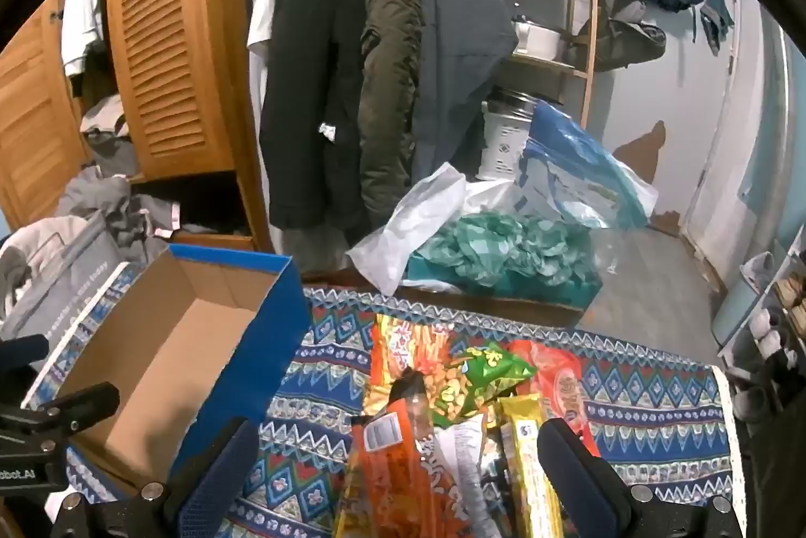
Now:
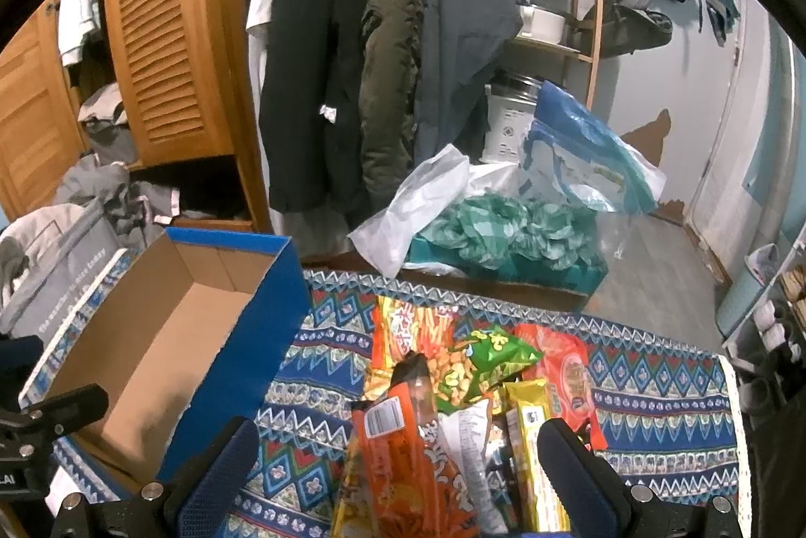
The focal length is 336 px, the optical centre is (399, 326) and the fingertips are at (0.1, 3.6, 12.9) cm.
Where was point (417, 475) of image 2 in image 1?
[415, 486]
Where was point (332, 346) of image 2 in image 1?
[332, 362]
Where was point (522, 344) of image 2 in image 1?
[517, 360]
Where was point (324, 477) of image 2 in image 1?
[325, 489]
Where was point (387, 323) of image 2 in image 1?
[385, 340]
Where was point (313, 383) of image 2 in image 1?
[314, 398]
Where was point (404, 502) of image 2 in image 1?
[402, 512]
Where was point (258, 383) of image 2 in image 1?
[261, 398]
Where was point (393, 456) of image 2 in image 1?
[392, 468]
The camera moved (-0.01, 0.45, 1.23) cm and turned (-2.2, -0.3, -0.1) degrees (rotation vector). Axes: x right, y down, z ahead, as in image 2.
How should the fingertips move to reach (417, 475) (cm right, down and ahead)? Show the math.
Same point in image 1: (415, 486)
Lens distortion: small
Corrected for the turn = (415, 486) rotated by (2.2, 0.3, 0.1) degrees = (416, 471)
Shift in y = 471 - 475 = -4 px, too small to triangulate
Depth ≈ 20.1 cm
Right of the camera ≈ 1.2 cm
Down from the camera ≈ 9.6 cm
Offset = (right, down, depth) - fingertips = (1.2, 9.6, 20.1) - (0.1, 3.6, 12.9) = (1.1, 6.0, 7.2) cm
Is that point where the fingertips would close? no
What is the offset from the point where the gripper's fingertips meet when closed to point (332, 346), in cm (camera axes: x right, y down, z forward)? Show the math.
Same point in image 1: (332, 362)
Lens distortion: small
Corrected for the turn = (332, 362) rotated by (2.2, 0.3, 0.1) degrees = (334, 349)
Shift in y = 349 - 346 = 3 px, too small to triangulate
Depth ≈ 36.9 cm
Right of the camera = (x - centre x) · depth / focal length = (332 - 399) · 36.9 / 336 = -7.4 cm
Down from the camera = (y - centre y) · depth / focal length = (346 - 326) · 36.9 / 336 = 2.2 cm
Offset = (right, down, depth) - fingertips = (-7.4, 2.2, 36.9) - (0.1, 3.6, 12.9) = (-7.5, -1.4, 24.0) cm
Is that point where the fingertips would close? no
